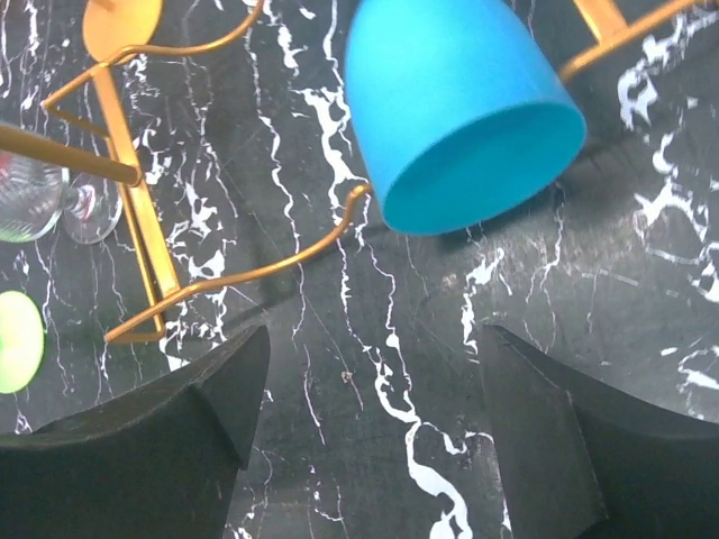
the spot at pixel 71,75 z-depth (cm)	37
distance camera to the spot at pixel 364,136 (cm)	18
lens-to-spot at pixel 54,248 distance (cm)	36
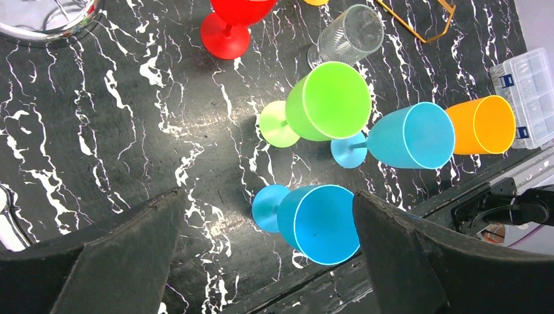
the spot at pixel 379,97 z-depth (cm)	52
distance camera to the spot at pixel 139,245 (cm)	10
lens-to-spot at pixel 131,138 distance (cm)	38
